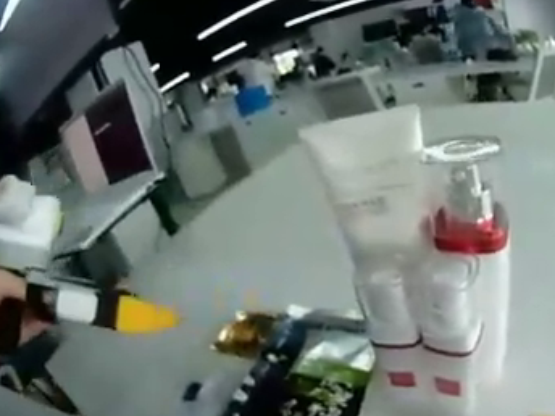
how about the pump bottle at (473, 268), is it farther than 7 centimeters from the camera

Yes.

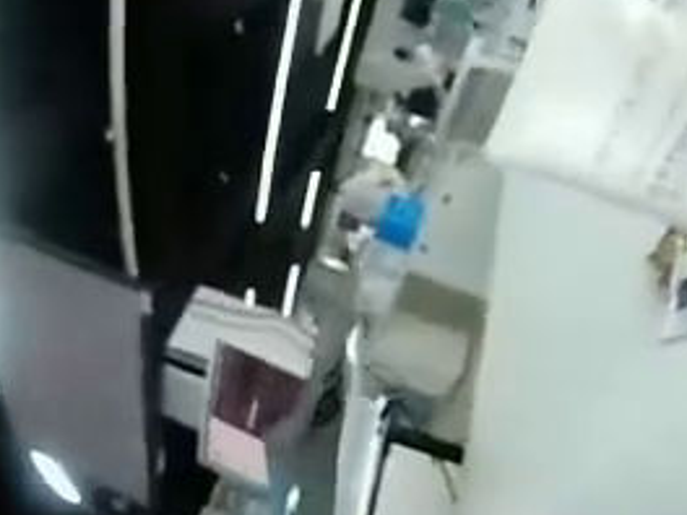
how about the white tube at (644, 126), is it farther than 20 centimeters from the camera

No.

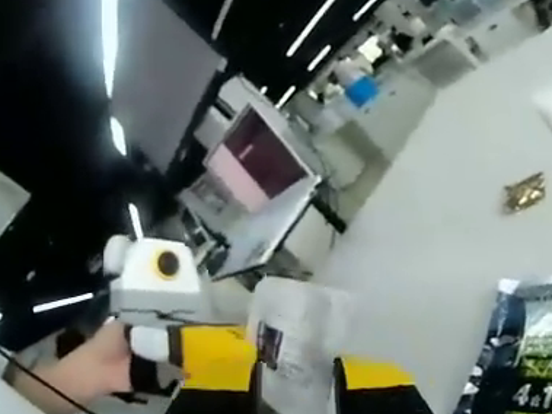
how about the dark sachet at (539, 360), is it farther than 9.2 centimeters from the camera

Yes.

